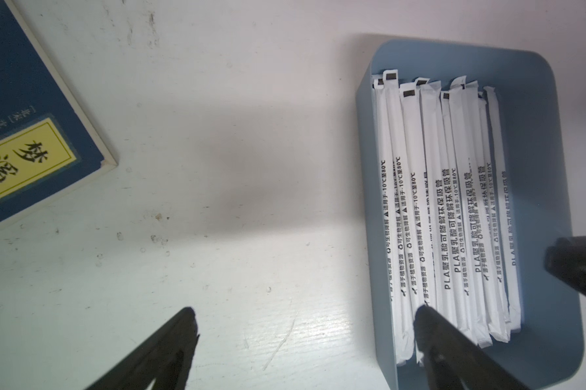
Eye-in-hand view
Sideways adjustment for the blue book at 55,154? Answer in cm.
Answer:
left 16.7
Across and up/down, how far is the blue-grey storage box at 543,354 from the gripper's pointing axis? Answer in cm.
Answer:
right 21.8 / down 13.2
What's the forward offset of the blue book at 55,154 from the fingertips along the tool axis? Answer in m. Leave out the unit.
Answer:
0.077
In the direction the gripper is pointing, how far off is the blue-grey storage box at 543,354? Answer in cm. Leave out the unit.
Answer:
5.8
